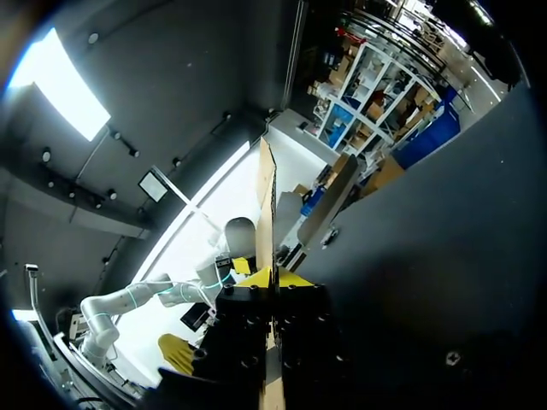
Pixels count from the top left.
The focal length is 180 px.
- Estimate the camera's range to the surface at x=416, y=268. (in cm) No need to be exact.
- 17 centimeters
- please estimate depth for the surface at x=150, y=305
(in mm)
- 2569 millimeters
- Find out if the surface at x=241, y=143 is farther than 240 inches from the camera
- nope
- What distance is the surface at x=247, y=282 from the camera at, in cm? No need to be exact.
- 9 centimeters
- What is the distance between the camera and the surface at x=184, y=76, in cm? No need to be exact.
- 190 centimeters
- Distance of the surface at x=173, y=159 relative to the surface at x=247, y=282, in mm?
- 3657 millimeters
